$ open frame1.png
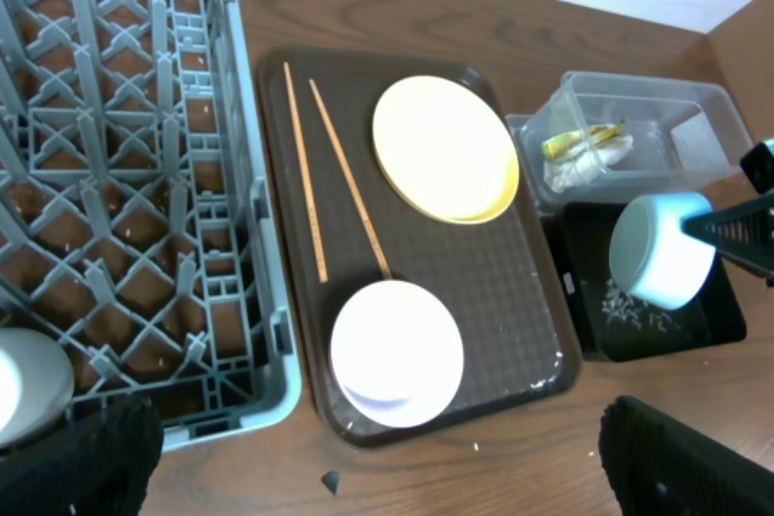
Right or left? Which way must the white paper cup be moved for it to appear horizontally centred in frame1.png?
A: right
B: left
B

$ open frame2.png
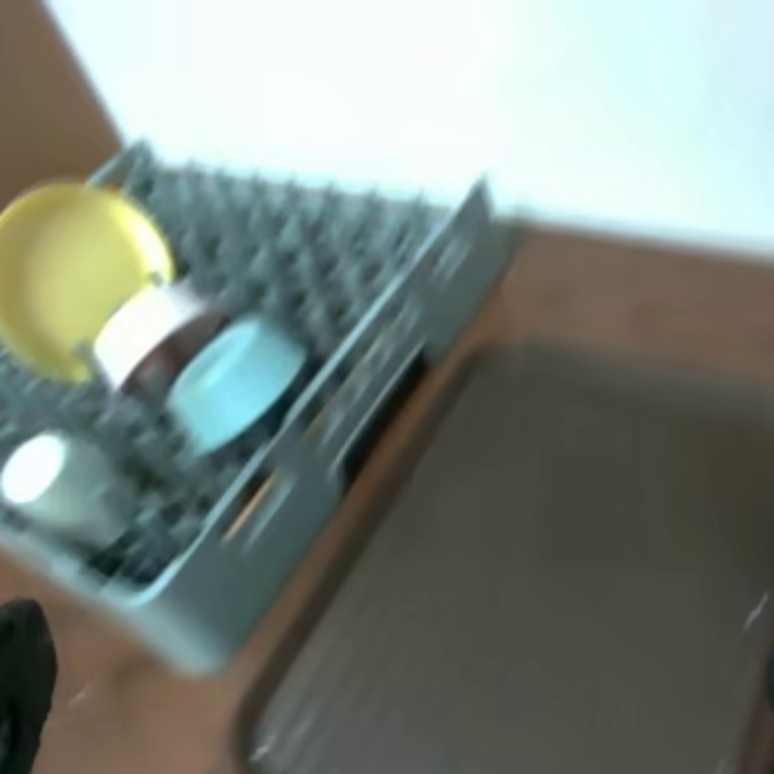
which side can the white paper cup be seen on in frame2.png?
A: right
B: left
B

